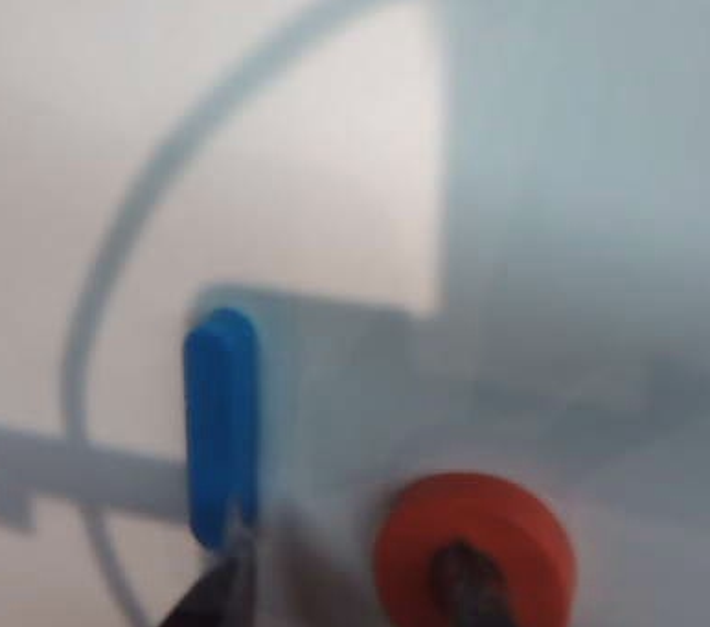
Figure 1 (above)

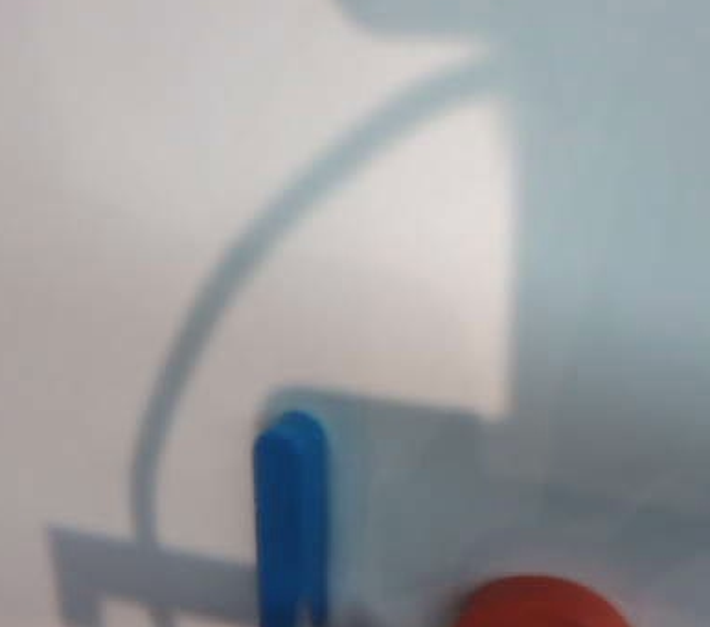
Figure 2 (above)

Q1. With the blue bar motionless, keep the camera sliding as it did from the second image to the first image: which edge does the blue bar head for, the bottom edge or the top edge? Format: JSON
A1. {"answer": "the top edge"}

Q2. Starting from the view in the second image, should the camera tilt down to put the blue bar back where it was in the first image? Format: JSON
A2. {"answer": "yes"}

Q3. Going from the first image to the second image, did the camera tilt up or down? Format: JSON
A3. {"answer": "up"}

